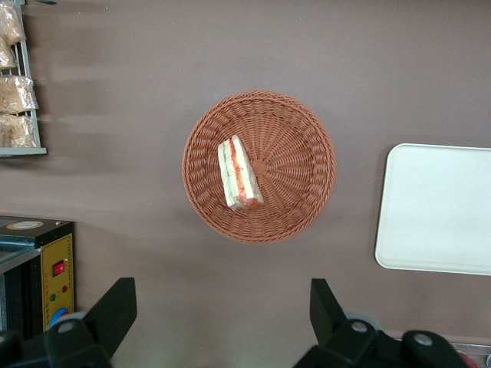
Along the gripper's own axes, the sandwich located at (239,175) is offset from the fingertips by zero millimetres to the right, fourteen millimetres up and three hundred seventy millimetres forward.
